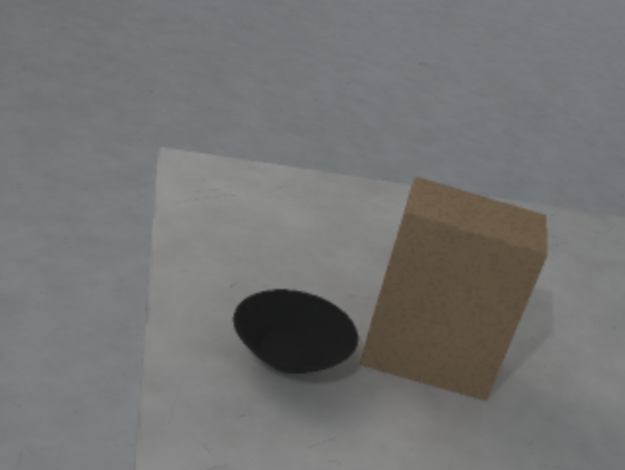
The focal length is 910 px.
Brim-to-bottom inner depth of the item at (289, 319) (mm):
22
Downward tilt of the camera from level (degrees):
31
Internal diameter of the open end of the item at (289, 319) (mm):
85
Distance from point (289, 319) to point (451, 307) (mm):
125
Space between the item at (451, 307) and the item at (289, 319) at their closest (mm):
8
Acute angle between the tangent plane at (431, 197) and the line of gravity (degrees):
90
